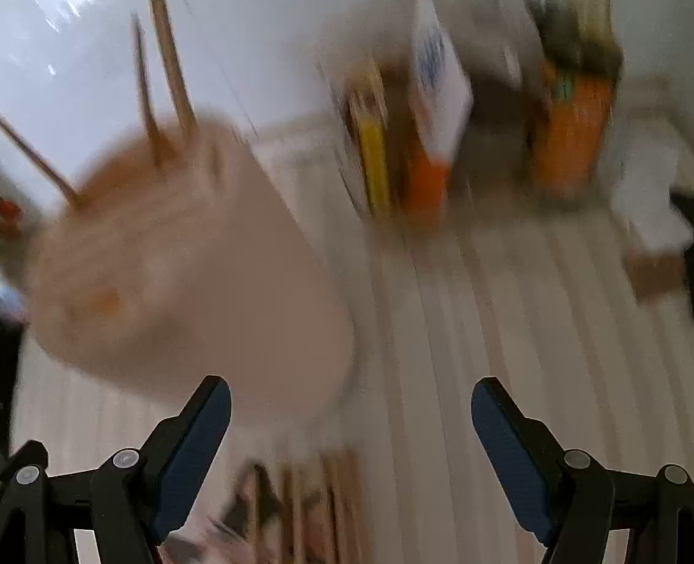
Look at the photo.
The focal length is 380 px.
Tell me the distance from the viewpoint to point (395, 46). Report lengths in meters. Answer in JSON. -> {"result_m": 0.259}
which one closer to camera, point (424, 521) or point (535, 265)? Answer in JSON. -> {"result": "point (424, 521)"}
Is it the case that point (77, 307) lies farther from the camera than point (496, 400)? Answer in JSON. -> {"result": true}
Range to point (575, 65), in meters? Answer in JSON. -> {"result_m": 0.189}
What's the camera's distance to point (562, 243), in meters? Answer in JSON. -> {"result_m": 0.295}
